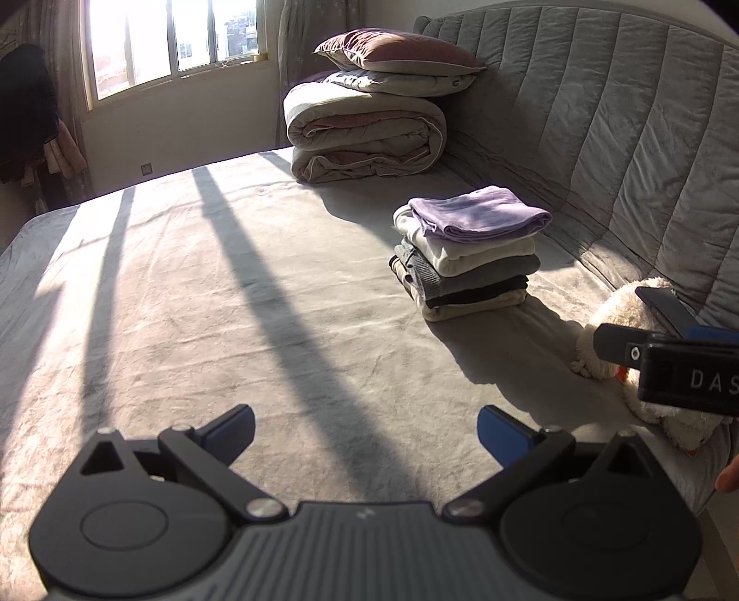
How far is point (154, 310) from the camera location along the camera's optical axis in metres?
0.566

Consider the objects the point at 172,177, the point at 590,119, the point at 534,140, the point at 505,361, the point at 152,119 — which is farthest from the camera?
the point at 152,119

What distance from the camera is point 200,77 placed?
5.628 ft

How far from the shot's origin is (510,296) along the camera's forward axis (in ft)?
1.730

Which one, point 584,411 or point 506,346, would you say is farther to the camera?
point 506,346

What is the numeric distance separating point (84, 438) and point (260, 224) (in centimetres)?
62.2

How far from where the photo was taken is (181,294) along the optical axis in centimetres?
60.1

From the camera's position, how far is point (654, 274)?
49.6 centimetres

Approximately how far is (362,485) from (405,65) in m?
1.059

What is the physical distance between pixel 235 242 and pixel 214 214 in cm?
21.4

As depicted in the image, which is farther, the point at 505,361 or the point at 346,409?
the point at 505,361

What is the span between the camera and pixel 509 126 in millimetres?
809

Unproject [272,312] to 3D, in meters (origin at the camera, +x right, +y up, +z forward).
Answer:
(-0.152, 0.023, 0.556)

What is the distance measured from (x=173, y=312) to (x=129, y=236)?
0.491 meters

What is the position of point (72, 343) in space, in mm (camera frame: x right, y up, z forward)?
(-576, -34, 498)

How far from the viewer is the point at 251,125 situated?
6.750 ft

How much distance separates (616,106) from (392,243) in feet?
2.046

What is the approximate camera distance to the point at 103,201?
112.2cm

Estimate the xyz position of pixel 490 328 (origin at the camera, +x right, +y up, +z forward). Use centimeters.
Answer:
(19.7, -0.4, 52.0)

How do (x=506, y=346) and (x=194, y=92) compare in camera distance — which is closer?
(x=506, y=346)

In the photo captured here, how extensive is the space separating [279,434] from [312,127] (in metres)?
0.871

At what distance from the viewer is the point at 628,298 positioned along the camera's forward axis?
43.5 cm

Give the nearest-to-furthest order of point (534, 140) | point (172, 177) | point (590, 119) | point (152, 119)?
point (590, 119) → point (534, 140) → point (172, 177) → point (152, 119)
